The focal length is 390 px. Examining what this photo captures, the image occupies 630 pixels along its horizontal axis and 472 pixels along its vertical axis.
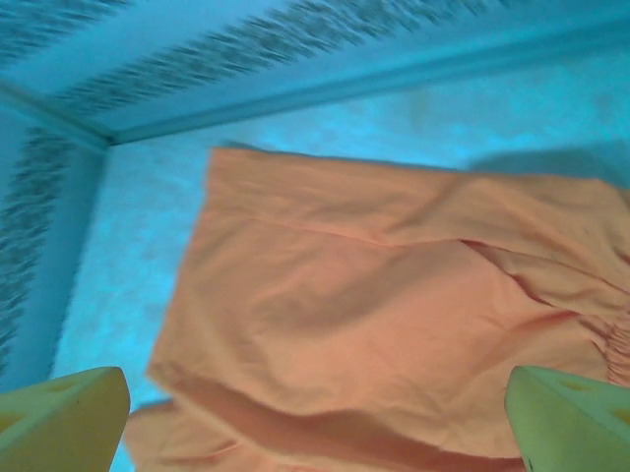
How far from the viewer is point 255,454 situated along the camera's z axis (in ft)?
1.222

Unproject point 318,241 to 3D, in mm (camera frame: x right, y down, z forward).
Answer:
(3, 1, 406)

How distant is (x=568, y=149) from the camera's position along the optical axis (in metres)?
0.310

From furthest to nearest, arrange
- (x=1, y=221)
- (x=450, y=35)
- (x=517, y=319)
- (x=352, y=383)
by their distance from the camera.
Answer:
1. (x=1, y=221)
2. (x=450, y=35)
3. (x=352, y=383)
4. (x=517, y=319)

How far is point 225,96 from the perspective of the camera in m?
0.545

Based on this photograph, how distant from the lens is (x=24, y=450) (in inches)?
2.44

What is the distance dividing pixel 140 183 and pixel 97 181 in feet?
0.562

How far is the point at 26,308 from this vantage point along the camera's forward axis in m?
0.634

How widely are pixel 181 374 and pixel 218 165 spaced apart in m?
0.259

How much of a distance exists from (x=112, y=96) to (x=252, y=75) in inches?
10.08

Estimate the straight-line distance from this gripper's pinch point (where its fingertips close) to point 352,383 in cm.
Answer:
26.2

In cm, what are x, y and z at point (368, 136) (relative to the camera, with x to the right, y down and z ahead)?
(5.7, -11.1, 41.1)

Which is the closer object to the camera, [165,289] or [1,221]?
[165,289]

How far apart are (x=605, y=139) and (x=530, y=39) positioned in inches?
4.78

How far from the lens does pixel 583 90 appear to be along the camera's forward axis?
0.315 m

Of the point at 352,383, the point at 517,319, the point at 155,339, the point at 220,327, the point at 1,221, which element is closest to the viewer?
the point at 517,319

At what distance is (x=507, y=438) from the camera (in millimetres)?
263

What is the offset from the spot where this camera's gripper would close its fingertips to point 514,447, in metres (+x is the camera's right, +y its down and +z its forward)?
(0.134, 0.106, 0.166)

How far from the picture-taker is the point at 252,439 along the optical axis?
0.341 metres

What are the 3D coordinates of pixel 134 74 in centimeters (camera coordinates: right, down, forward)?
(-24.8, -22.8, 52.6)

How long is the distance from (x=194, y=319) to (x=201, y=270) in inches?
2.39

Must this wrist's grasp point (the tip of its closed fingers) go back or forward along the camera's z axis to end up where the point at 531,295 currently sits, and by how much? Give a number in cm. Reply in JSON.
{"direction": "forward", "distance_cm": 17.9}

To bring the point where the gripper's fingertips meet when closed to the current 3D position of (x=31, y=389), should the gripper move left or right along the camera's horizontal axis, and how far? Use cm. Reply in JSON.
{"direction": "left", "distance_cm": 5.8}

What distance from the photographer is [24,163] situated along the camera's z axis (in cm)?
63.0

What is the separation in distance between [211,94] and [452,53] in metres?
0.328

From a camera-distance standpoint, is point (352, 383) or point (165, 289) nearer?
point (352, 383)
